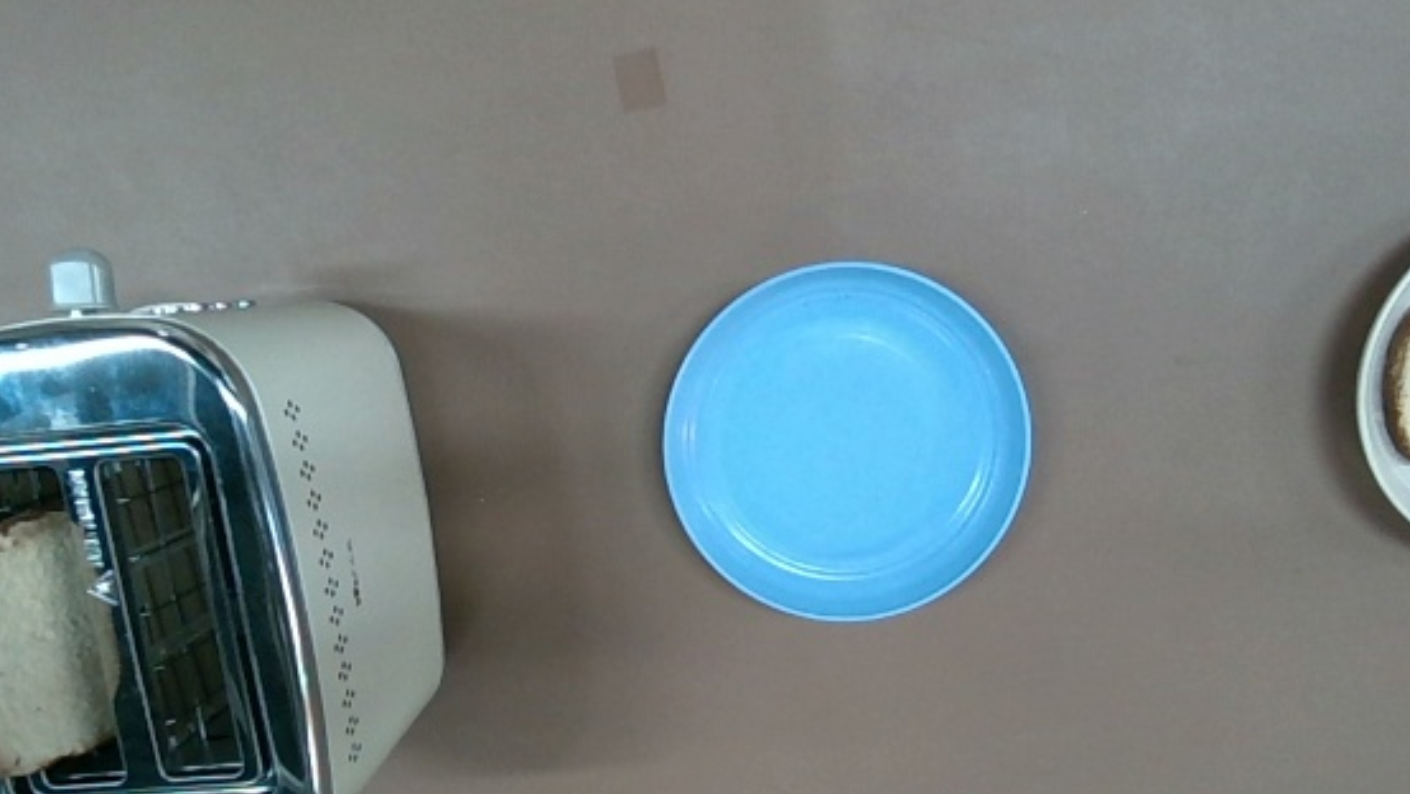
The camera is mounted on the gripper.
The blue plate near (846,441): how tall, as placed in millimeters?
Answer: 18 mm
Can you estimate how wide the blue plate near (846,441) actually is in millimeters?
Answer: 197 mm
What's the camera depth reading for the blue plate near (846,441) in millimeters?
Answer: 548 mm
